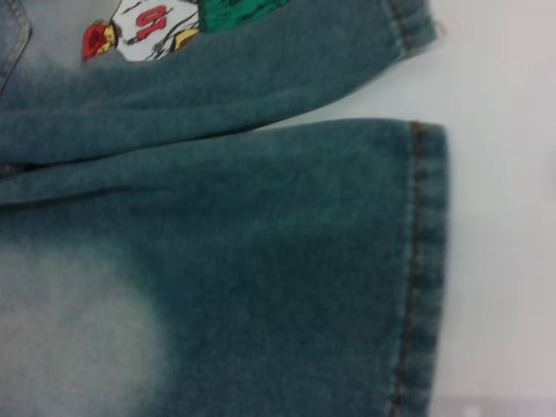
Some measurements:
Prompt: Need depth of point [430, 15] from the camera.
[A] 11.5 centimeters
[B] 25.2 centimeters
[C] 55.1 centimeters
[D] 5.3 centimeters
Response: [B] 25.2 centimeters

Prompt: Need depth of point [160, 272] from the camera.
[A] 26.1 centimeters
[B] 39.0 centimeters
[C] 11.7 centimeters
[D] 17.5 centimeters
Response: [A] 26.1 centimeters

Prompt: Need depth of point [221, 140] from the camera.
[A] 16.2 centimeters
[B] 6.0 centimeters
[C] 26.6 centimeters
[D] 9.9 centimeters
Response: [C] 26.6 centimeters

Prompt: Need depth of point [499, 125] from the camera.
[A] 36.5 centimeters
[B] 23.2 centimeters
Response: [B] 23.2 centimeters

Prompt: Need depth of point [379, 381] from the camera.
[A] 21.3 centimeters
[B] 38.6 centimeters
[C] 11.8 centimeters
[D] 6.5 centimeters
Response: [A] 21.3 centimeters

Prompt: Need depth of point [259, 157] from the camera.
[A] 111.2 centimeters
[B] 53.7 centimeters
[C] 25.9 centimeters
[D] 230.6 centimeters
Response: [C] 25.9 centimeters

